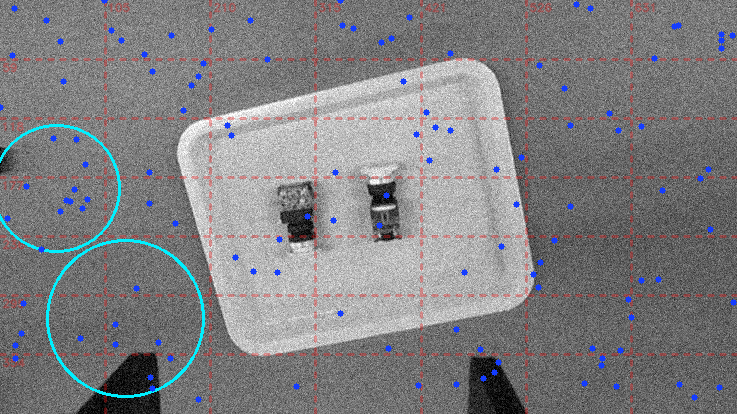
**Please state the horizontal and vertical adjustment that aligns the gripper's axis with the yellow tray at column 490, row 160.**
Move the gripper 6.0 inches to the right and 1.2 inches up.

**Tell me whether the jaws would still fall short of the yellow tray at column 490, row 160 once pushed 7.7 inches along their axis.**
yes

